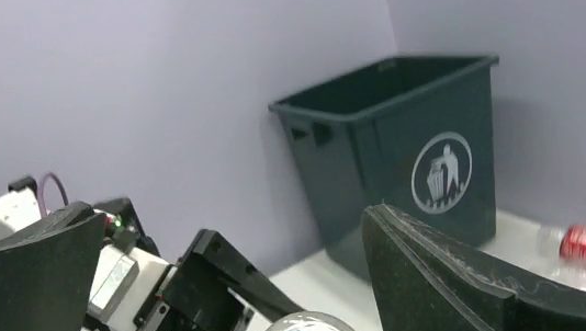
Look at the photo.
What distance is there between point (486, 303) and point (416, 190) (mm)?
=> Roughly 716 millimetres in a straight line.
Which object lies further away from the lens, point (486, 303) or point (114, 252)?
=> Point (114, 252) is further.
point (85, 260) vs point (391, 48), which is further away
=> It would be point (391, 48).
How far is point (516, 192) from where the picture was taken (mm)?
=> Looks like 954 millimetres.
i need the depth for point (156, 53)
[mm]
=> Roughly 809 millimetres from the viewpoint.
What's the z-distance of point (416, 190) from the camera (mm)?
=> Somewhere near 779 millimetres.
